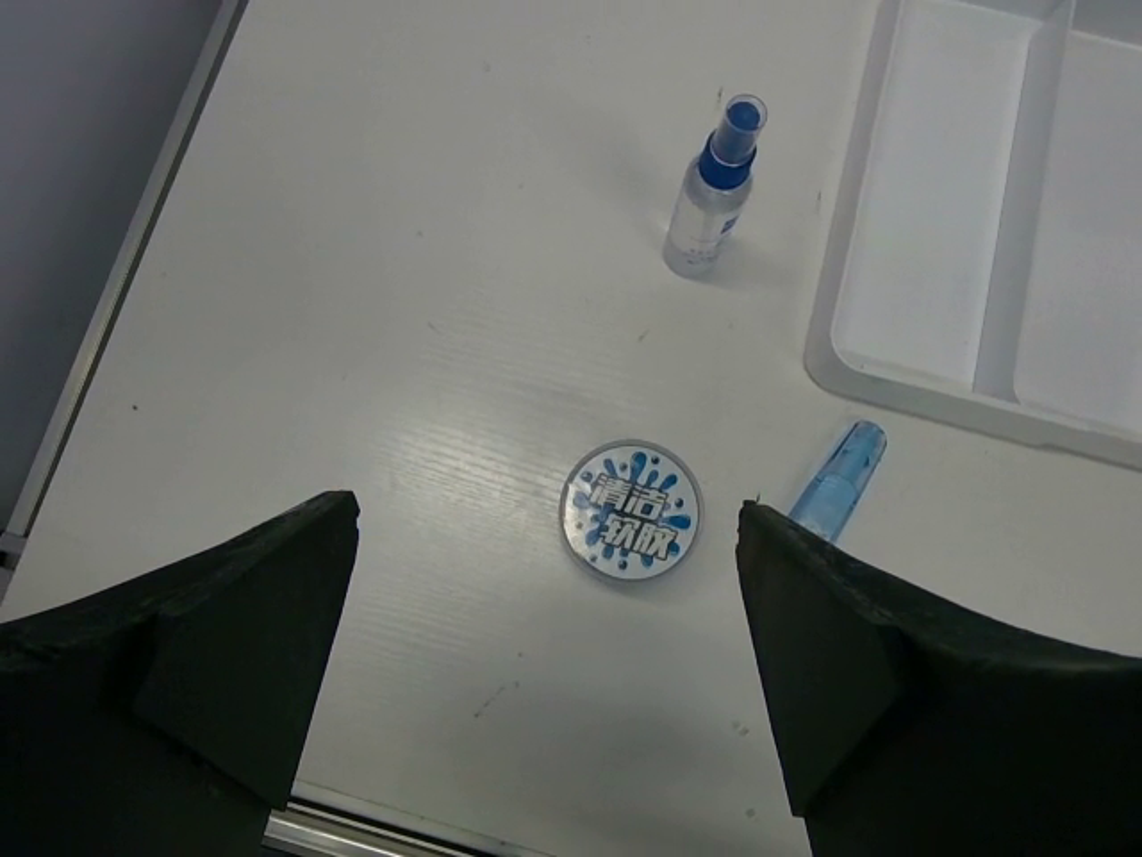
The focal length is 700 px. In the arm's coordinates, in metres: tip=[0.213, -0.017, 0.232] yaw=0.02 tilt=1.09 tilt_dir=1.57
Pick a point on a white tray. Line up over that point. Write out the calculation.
White tray: at (982, 290)
Spot straight below the gripper: (549, 554)
Offset right in the picture ≈ 0.244 m
Offset up in the picture ≈ 0.148 m
Picture right, in the arm's axes = (cos(yaw), sin(yaw)) = (cos(0.02), sin(0.02)) = (1.000, 0.020)
Picture up, in the arm's axes = (-sin(yaw), cos(yaw)) = (-0.020, 1.000)
Move = offset right × picture right + offset up × picture up = 0.244 × (1.000, 0.020) + 0.148 × (-0.020, 1.000) = (0.241, 0.153) m
New position = tip + move = (0.213, -0.017) + (0.241, 0.153) = (0.454, 0.136) m
Distance to move = √(0.241² + 0.153²) = 0.285 m
Lined up before the move (within 0.02 m)? 0.285 ≥ 0.02, so no
